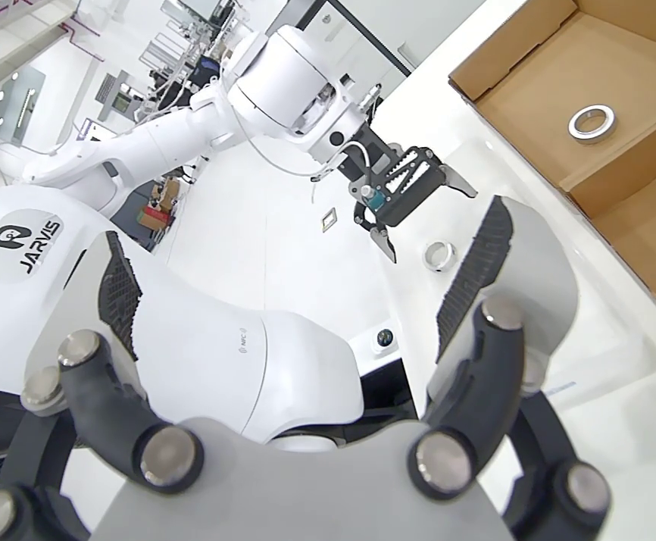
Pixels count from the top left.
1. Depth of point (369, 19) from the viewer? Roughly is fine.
0.84 meters
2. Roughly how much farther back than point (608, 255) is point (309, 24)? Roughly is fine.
0.43 meters
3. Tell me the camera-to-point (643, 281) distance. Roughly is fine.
0.35 meters
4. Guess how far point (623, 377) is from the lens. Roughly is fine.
0.35 meters
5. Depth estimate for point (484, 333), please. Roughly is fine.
0.08 meters
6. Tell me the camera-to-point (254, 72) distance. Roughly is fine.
0.33 meters
